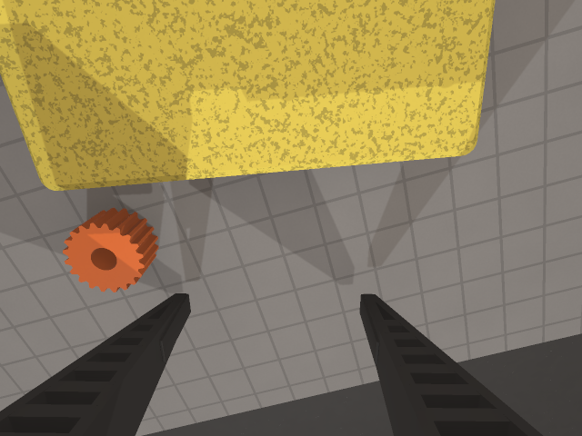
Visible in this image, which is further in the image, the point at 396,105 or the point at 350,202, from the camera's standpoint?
the point at 350,202

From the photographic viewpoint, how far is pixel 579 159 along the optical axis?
0.420 feet

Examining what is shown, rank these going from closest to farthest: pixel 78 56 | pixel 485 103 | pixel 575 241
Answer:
1. pixel 78 56
2. pixel 485 103
3. pixel 575 241

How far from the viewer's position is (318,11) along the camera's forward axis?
72 mm

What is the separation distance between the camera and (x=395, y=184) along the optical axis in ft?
0.425

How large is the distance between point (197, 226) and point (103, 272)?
0.038m

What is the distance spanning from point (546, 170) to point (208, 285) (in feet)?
0.476

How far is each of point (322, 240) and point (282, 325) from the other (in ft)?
0.154

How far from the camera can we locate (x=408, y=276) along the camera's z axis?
0.145 metres

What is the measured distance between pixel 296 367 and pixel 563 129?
151 mm

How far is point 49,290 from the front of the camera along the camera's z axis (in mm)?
142

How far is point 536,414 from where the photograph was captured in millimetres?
1342

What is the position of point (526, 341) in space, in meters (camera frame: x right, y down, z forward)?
(0.115, 0.060, 0.161)

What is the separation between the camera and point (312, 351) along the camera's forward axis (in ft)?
0.522

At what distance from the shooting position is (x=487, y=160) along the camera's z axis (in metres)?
0.127

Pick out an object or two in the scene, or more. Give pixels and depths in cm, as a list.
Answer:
- gear [116, 238]: 11.7 cm
- sponge [240, 84]: 7.7 cm

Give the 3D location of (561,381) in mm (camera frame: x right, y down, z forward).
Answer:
(1049, 637, 1277)
